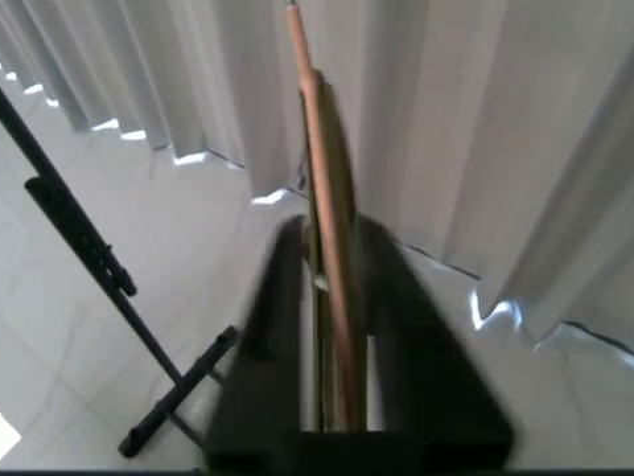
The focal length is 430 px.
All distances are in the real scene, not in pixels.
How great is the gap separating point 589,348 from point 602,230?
450 mm

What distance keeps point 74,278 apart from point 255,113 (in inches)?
31.03

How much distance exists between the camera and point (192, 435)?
1.030m

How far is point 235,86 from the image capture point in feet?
3.907

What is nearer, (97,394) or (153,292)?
(97,394)

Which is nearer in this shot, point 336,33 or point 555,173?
point 555,173

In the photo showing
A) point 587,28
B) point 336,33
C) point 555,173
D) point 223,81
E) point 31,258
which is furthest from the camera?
point 31,258

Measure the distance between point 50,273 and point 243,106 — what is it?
837 millimetres

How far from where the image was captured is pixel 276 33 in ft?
3.660

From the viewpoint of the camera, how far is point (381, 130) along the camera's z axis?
1036mm

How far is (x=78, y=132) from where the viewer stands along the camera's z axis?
1818 millimetres

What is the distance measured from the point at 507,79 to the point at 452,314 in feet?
2.184

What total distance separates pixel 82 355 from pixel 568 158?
128.9 cm

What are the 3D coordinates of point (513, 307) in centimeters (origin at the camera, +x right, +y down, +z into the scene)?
(54.4, 19.3, 121.3)

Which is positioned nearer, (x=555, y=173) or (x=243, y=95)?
(x=555, y=173)

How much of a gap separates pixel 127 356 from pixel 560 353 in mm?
1181

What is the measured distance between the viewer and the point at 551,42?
2.473ft

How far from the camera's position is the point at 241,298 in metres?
1.293

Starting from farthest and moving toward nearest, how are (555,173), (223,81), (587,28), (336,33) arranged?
1. (223,81)
2. (336,33)
3. (555,173)
4. (587,28)

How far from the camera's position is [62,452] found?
1.011m

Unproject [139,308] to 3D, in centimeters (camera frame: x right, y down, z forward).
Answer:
(-54.8, 21.7, 127.9)

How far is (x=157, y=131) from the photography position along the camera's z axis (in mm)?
1678

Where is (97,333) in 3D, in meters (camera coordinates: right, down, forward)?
(-0.650, 0.282, 1.215)
